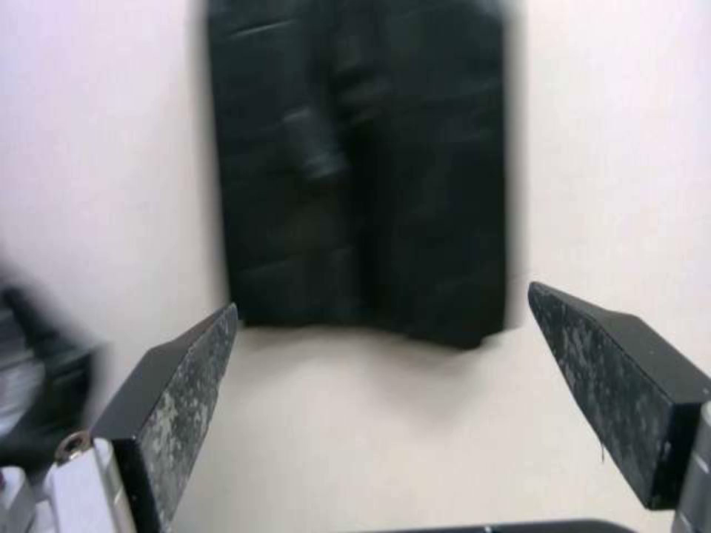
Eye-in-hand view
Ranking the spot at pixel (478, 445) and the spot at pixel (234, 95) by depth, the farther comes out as the spot at pixel (478, 445).
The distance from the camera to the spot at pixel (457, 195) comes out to 349 millimetres.
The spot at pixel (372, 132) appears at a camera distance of 361 millimetres.
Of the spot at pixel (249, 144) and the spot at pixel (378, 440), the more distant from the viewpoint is the spot at pixel (378, 440).
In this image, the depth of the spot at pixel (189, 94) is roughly 452 millimetres.
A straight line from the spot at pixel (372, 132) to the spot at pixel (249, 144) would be 131 millimetres long.
